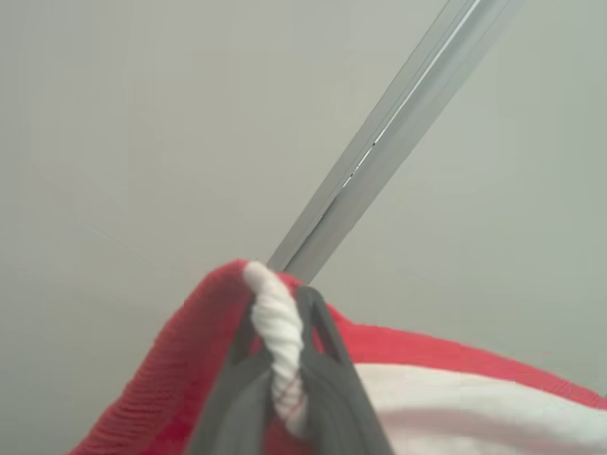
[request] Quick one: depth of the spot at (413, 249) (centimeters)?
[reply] 58.1 cm
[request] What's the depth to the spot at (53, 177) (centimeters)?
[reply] 36.7 cm
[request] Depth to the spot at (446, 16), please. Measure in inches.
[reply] 17.1 in
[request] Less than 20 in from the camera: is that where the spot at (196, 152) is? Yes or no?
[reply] yes
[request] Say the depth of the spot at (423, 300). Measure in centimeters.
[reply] 63.5 cm
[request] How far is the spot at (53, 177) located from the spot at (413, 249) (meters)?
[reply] 0.429 m
